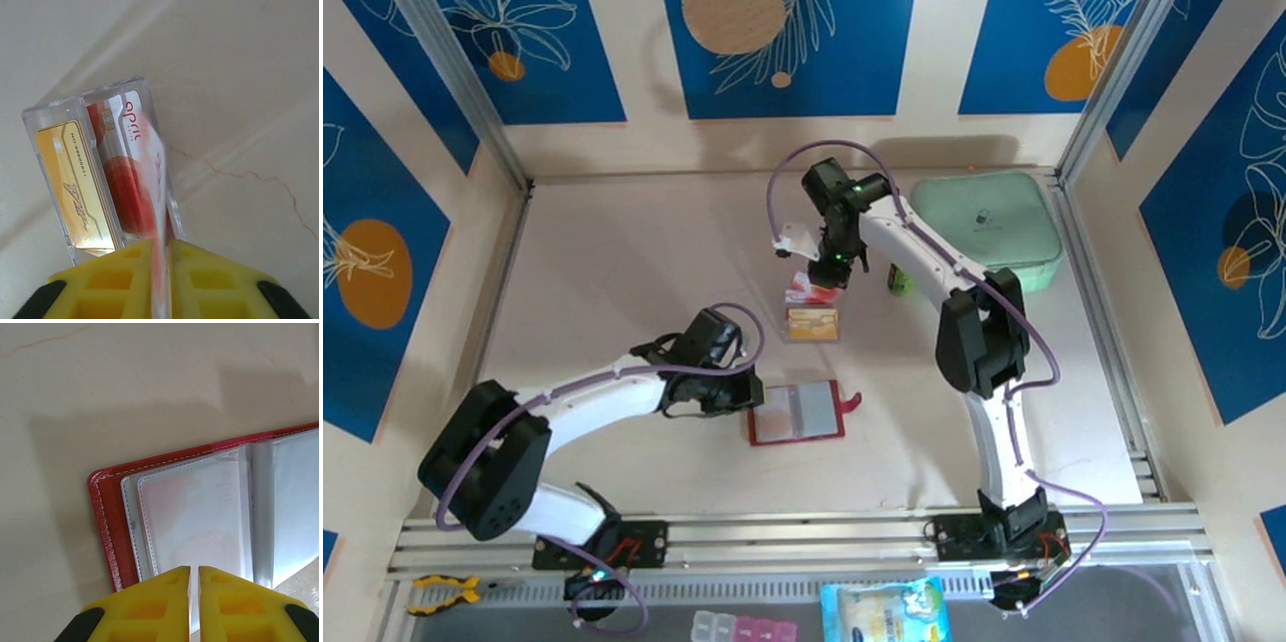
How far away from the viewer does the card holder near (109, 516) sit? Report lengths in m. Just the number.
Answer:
0.107
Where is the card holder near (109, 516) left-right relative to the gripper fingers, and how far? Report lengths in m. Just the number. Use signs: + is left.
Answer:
0.035
